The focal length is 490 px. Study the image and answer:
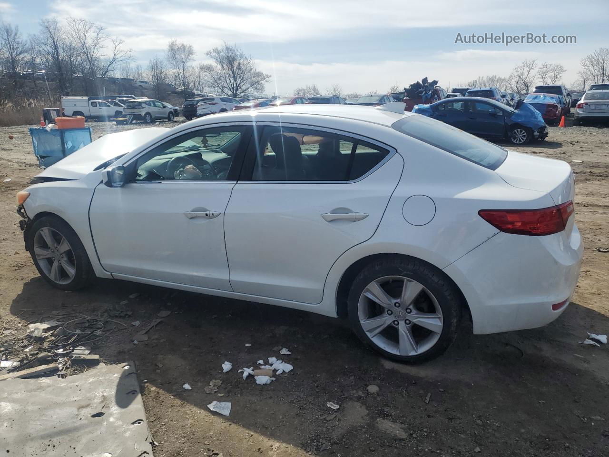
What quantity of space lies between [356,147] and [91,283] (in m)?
2.91

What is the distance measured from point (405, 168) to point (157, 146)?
197 cm

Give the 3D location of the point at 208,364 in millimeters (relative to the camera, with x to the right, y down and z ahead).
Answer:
(-666, 947, 3373)

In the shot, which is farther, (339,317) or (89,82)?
(89,82)

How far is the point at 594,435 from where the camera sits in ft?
8.43

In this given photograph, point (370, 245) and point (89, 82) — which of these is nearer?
point (370, 245)

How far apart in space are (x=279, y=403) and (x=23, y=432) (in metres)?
1.43

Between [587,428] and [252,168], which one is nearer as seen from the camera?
[587,428]

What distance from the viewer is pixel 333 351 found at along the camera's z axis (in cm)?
350

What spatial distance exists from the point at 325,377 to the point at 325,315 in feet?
1.70

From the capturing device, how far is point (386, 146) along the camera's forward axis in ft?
10.4

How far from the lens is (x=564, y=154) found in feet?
42.3

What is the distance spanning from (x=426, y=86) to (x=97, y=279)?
80.2 ft

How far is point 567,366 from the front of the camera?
126 inches

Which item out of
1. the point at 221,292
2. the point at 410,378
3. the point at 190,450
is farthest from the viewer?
the point at 221,292

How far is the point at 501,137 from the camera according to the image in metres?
16.2

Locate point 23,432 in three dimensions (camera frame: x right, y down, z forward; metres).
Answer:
(-1.56, 1.13, 2.70)

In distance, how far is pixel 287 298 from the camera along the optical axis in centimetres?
349

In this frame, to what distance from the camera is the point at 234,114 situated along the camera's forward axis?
368cm

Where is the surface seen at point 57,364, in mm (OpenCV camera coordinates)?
(-1730, 954, 3398)

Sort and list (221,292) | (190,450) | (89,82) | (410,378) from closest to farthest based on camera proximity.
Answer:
(190,450), (410,378), (221,292), (89,82)

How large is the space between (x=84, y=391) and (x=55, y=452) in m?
0.55

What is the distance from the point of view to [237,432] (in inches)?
107
